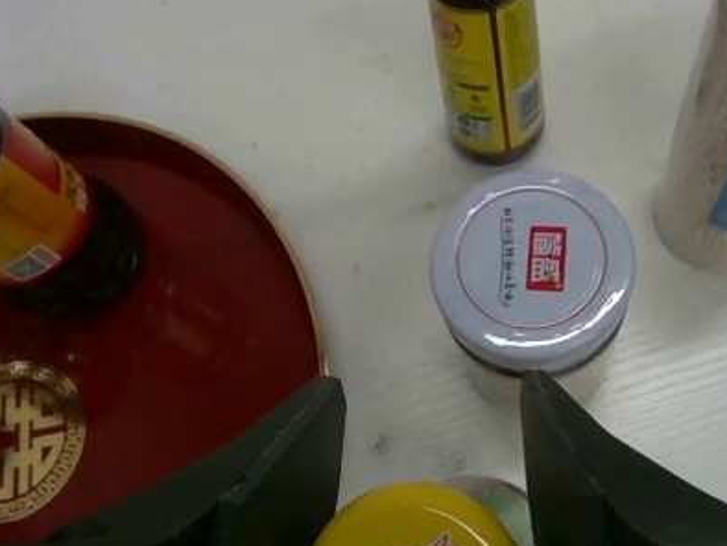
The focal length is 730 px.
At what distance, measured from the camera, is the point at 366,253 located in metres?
0.33

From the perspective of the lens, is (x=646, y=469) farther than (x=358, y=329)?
No

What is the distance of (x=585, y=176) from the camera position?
318mm

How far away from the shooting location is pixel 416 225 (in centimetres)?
32.9

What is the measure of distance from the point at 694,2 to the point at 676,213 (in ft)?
0.44

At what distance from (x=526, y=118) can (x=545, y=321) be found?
12.7cm

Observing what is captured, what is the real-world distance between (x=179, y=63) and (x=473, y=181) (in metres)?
0.17

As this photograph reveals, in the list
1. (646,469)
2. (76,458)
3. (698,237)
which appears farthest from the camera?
(76,458)

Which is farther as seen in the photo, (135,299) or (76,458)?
(135,299)

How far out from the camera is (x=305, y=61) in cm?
37.7

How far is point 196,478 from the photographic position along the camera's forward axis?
0.10 meters

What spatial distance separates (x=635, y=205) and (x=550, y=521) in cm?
23.6

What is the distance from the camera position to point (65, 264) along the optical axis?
31.1cm

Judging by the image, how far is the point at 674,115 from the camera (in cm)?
31.9

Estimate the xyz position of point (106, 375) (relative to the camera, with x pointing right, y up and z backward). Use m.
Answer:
(-0.113, -0.046, -0.335)

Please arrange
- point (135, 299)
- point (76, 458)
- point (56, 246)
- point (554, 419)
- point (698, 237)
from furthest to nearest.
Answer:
point (135, 299) > point (76, 458) > point (56, 246) > point (698, 237) > point (554, 419)

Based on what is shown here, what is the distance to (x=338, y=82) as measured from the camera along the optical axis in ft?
1.21

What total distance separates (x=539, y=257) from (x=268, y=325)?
149mm

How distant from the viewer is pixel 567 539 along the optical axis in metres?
0.09

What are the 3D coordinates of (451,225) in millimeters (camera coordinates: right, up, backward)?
(27, 14, -221)

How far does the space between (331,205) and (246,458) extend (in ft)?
0.82

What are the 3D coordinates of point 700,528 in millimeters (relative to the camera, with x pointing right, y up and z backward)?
(33, -25, -67)

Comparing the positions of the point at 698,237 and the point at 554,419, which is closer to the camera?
the point at 554,419
